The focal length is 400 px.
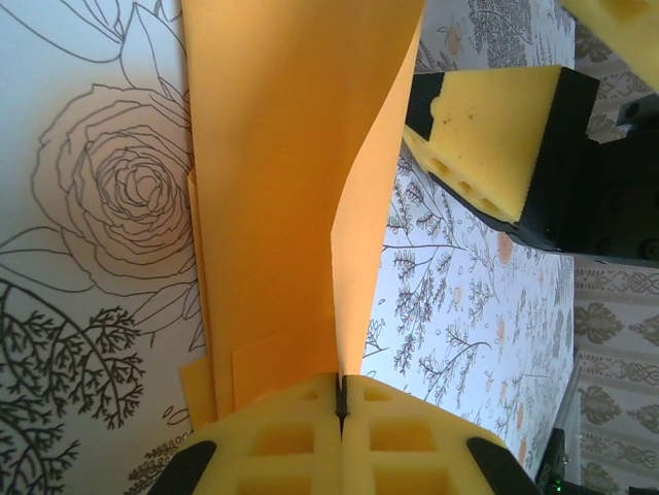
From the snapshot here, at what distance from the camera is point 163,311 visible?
0.276 feet

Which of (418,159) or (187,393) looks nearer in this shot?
(187,393)

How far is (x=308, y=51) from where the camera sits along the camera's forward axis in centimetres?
10.4

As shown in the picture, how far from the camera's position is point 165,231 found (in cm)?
8.4

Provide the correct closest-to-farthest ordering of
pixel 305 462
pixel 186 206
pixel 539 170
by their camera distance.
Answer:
pixel 305 462, pixel 186 206, pixel 539 170

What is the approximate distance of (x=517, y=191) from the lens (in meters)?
0.142

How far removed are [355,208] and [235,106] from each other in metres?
0.037

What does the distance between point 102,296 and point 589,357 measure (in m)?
0.739

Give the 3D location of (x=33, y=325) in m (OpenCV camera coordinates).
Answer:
(-0.050, 0.013, 0.066)

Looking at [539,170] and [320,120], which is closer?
[320,120]

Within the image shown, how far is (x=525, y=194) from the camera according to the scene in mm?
142

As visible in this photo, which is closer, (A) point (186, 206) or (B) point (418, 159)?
(A) point (186, 206)

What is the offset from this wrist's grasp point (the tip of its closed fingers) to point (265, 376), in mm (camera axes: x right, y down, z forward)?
(-19, -2, 7)

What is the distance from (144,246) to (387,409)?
2.24 inches

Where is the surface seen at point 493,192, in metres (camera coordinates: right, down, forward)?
(0.057, -0.020, 0.141)

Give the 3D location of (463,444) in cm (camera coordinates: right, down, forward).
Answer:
(2.0, 3.0, 6.2)

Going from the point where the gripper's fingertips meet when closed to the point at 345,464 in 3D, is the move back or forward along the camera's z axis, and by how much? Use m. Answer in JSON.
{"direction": "back", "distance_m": 0.036}

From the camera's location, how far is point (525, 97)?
0.139 m

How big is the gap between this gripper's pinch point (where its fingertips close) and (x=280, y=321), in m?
0.024

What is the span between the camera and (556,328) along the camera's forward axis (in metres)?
0.467

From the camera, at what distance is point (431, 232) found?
0.188 m

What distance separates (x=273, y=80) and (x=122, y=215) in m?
0.050

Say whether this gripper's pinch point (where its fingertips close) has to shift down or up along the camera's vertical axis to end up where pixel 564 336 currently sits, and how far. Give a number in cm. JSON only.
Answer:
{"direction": "down", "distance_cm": 8.1}

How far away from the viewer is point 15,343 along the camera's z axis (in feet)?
0.211

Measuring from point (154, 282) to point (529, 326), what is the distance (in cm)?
35.0

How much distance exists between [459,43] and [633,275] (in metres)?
0.544

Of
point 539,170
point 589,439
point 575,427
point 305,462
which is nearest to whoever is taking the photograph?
point 305,462
